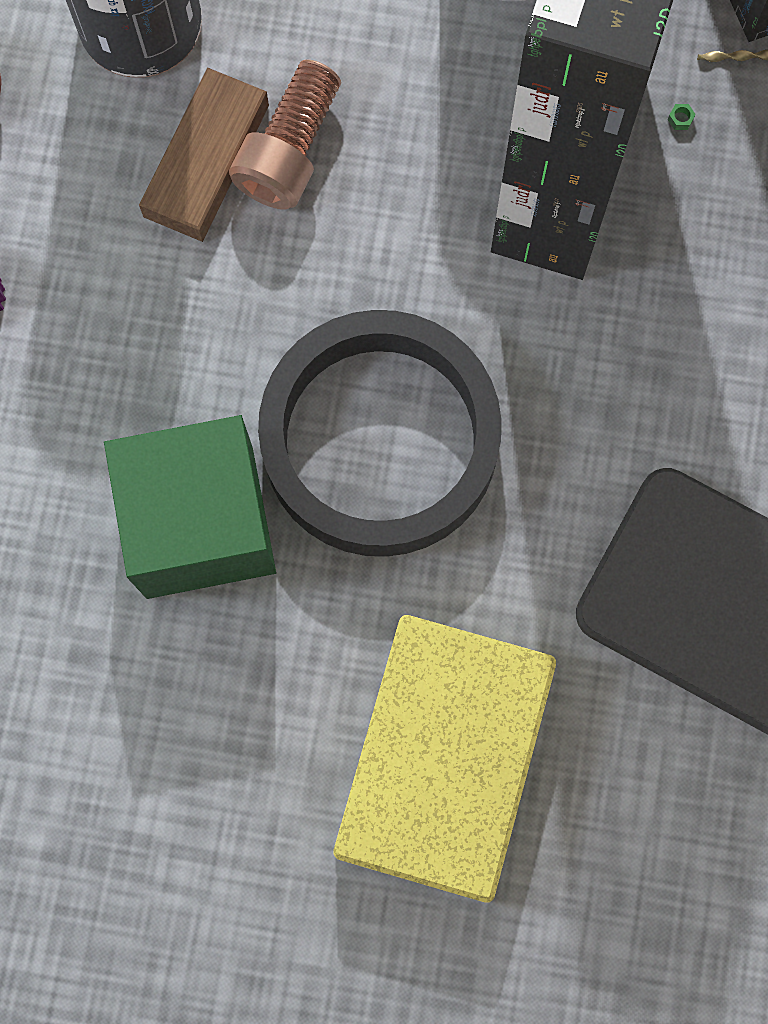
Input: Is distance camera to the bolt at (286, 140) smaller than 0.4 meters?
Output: No.
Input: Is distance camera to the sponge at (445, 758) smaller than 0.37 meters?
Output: No.
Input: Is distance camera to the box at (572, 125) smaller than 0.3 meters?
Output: No.
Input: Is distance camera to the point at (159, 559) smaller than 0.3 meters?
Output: No.
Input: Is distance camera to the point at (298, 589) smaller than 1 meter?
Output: Yes.
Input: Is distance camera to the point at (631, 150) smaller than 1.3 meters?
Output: Yes.
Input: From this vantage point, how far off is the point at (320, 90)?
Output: Roughly 0.686 meters.
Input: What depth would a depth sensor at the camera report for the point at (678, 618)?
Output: Roughly 0.656 meters.
